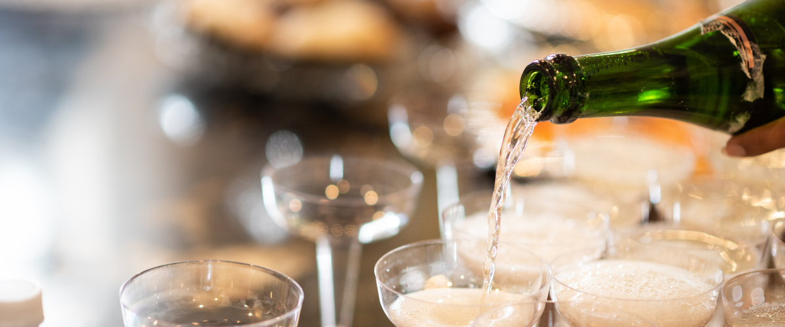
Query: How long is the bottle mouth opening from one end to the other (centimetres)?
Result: 3.0 cm
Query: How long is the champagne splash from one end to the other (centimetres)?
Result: 10.5 cm
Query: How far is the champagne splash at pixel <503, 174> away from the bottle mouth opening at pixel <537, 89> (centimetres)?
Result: 4.7 cm
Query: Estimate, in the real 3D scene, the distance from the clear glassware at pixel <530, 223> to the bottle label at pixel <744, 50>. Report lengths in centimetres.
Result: 15.3 cm
